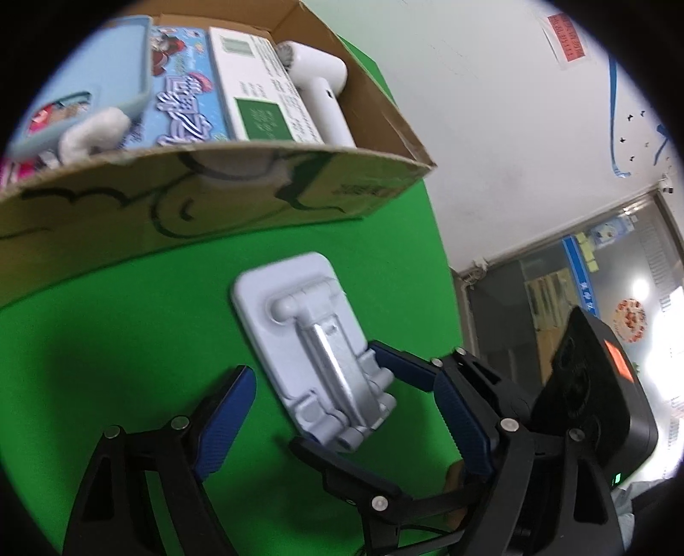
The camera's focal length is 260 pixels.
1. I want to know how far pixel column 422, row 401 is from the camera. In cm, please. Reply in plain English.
Maybe 21.0cm.
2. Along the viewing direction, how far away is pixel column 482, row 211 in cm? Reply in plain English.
122.5cm from the camera.
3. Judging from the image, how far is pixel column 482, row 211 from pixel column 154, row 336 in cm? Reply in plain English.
Roughly 147.6cm in a straight line.
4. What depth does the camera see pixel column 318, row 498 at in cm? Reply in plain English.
Roughly 12.2cm from the viewpoint.
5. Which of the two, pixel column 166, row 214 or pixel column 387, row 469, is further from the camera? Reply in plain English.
Pixel column 387, row 469.
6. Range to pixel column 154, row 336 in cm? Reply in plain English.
Roughly 9.6cm from the viewpoint.
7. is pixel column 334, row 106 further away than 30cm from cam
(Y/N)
N
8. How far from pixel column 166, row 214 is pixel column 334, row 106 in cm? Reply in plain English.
The distance is about 15.9cm.
